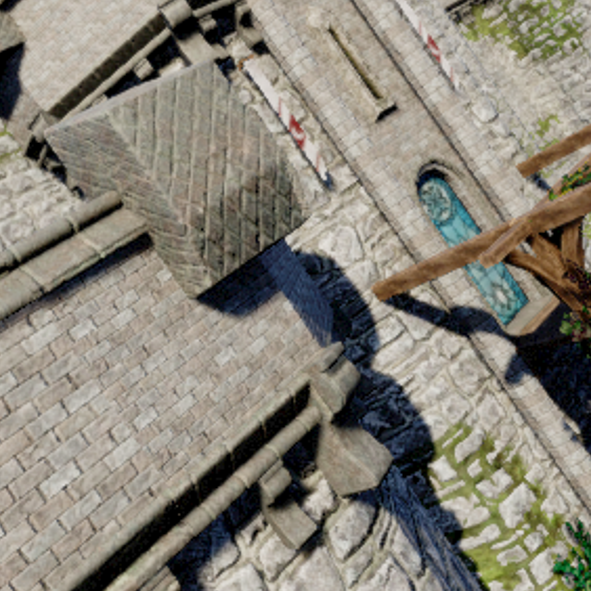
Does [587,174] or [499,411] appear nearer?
[587,174]

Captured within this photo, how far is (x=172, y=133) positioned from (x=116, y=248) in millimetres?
1150

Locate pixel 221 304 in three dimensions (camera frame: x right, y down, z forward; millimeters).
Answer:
(-759, 97, 6545)

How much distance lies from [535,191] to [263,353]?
41.4 ft

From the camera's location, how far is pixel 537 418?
14587 mm

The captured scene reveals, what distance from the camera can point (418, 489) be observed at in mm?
14003

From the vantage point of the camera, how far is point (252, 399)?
21.0 feet

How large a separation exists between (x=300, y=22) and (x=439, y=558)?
11.1 m

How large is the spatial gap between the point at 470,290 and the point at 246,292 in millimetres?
8540

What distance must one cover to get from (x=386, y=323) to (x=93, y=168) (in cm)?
851

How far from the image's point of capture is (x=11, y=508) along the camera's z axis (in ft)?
16.0

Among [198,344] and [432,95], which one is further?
[432,95]

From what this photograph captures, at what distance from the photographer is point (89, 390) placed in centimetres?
550

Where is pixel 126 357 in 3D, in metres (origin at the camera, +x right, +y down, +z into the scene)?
(-1.52, 0.55, 5.80)

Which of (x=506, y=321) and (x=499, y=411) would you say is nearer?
(x=499, y=411)

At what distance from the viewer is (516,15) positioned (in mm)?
38502

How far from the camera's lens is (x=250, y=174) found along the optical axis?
6.32m

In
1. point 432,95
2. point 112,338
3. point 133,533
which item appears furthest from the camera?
point 432,95

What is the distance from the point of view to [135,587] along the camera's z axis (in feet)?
17.4

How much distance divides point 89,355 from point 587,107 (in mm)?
38372

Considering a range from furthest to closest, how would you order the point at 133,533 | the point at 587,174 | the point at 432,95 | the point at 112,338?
the point at 432,95, the point at 587,174, the point at 112,338, the point at 133,533

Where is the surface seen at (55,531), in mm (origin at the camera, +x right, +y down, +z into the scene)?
(-1916, 1885, 5018)

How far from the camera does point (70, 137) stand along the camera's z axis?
6.26m
